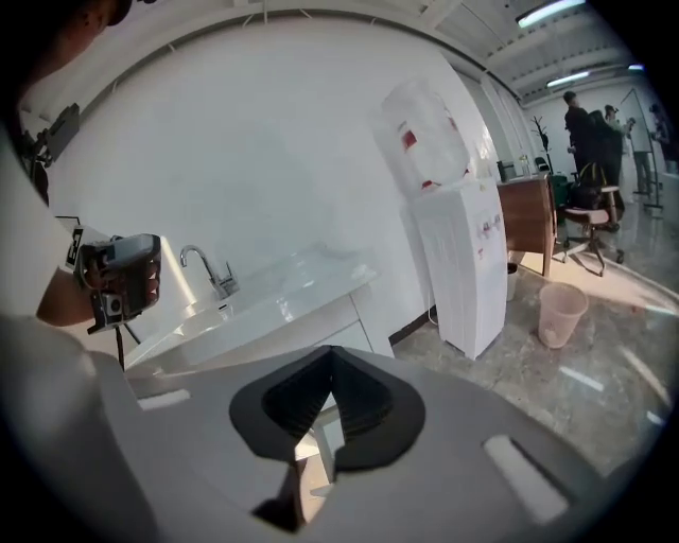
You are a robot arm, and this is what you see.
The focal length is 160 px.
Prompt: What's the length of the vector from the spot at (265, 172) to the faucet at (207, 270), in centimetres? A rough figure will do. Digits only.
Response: 52

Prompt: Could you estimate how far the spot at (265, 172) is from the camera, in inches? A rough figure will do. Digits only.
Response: 26

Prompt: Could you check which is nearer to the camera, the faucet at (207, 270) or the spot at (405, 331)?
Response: faucet at (207, 270)

